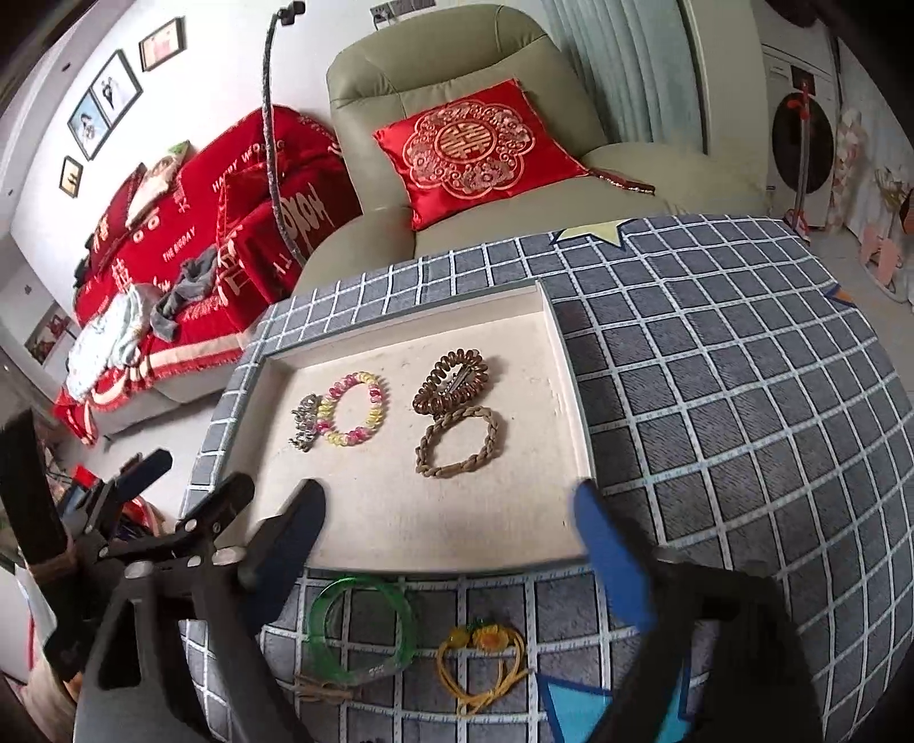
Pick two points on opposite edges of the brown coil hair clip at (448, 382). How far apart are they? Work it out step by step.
Physical span ≈ 3.9 cm
Endpoints: (431, 371), (473, 398)
Span in the image = sqrt((473 - 431)^2 + (398 - 371)^2) = 50 px
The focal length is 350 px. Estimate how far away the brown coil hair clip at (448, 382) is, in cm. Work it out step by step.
Depth = focal length * physical span / span in the image = 350 * 3.9 / 50 = 27.3 cm
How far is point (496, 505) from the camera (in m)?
0.204
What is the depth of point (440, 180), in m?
0.680
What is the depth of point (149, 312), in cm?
111.1
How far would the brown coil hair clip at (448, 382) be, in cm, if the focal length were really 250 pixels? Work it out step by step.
Depth = focal length * physical span / span in the image = 250 * 3.9 / 50 = 19.5 cm
